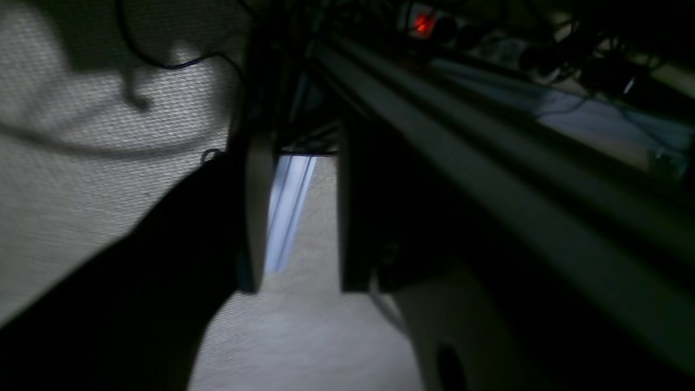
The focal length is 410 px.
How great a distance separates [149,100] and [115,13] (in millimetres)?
125

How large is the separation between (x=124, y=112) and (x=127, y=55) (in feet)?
0.27

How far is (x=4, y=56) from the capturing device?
50.9cm

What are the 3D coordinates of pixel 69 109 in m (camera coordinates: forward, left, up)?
(0.558, 0.404, 0.124)

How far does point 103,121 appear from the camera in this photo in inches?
22.70

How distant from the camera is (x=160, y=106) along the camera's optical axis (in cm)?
58.9

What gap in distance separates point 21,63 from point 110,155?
0.546 feet

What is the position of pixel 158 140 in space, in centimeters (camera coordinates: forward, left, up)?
(60.9, 29.3, 8.6)

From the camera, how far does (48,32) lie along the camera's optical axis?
51.2cm

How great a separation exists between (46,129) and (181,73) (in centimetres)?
21.3

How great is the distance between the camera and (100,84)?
0.56 m

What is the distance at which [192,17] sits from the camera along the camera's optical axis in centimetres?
55.2

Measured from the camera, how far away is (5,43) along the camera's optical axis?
503 millimetres

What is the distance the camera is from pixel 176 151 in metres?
0.62

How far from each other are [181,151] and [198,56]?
0.490 ft

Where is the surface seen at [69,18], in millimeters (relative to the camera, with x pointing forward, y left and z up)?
(513, 376, 239)

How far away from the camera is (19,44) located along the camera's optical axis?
1.668 ft
